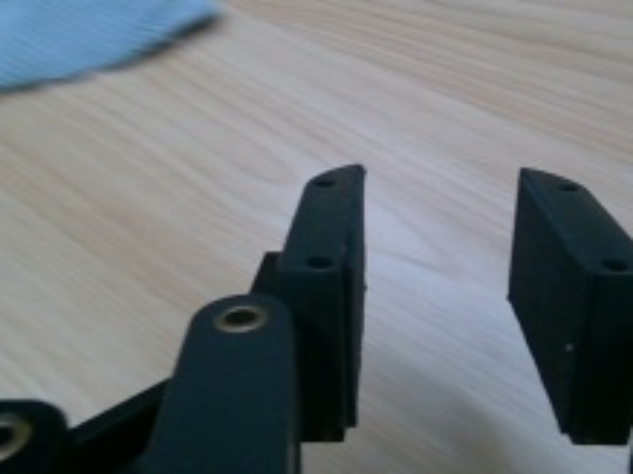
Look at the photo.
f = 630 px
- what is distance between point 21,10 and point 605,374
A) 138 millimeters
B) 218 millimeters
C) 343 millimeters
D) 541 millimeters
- B
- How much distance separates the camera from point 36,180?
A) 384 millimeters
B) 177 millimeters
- B
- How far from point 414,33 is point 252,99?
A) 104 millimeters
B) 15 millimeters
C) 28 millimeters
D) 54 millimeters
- D
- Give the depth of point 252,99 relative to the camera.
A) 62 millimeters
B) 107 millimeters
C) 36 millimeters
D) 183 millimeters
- D
